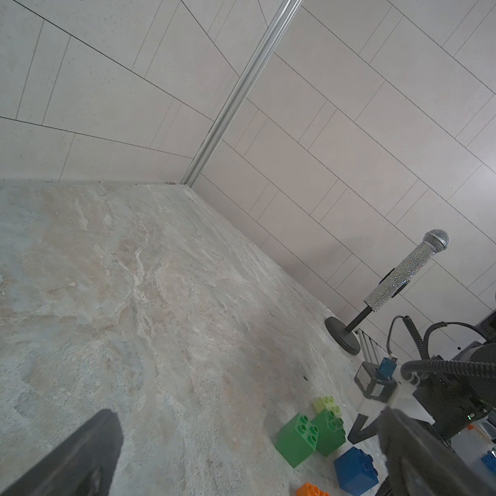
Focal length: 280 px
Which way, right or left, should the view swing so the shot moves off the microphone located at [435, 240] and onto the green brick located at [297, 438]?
left

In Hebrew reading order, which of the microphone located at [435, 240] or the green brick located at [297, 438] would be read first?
the microphone

